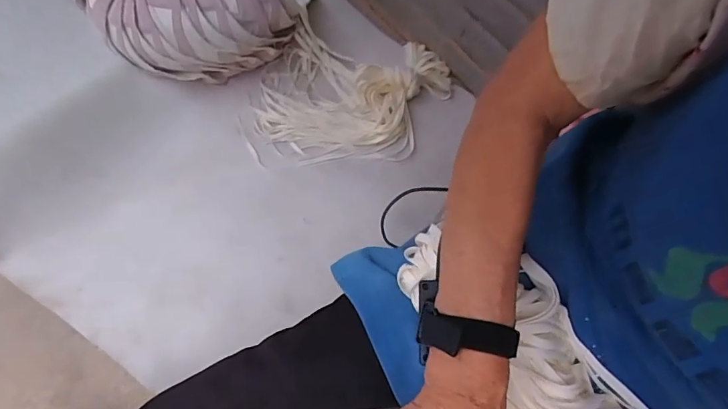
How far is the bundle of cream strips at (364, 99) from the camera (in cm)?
81.5
